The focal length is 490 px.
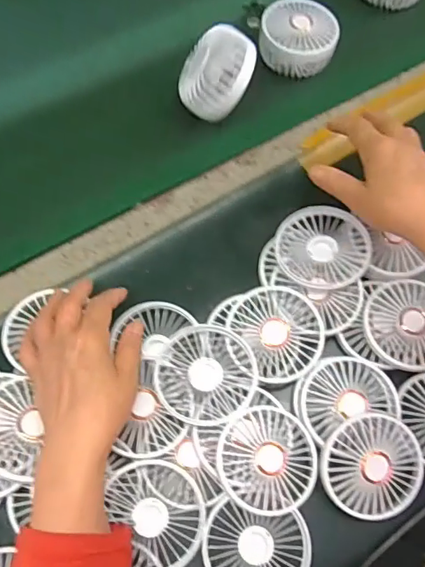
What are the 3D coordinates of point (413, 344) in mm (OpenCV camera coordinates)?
(187, 57, 451)

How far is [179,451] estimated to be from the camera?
1.349ft

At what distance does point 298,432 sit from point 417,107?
15.82 inches

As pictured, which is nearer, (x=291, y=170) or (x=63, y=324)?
(x=63, y=324)

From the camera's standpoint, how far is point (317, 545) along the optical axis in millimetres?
391

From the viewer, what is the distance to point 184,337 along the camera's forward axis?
44.3cm

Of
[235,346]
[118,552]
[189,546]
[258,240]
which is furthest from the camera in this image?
[258,240]

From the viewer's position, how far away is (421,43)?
0.676 m

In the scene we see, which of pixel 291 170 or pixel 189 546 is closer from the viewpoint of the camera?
pixel 189 546

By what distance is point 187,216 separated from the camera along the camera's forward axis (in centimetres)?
51.8

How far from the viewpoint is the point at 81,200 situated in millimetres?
573

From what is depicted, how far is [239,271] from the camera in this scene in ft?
1.622

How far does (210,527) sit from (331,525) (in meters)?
0.103

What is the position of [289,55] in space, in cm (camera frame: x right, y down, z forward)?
(8.9, -26.1, 59.1)

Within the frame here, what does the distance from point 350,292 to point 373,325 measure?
0.039m

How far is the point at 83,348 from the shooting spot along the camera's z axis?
368mm

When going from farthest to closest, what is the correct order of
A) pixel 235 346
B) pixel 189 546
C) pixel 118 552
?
pixel 235 346, pixel 189 546, pixel 118 552

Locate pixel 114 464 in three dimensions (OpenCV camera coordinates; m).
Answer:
(-0.084, 0.155, 0.405)

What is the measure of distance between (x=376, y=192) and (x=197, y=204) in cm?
18.7

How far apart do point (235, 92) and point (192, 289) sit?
20.7 cm

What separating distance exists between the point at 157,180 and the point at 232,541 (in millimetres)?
404

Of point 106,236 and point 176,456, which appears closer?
point 176,456

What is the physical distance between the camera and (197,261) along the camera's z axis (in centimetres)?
49.7
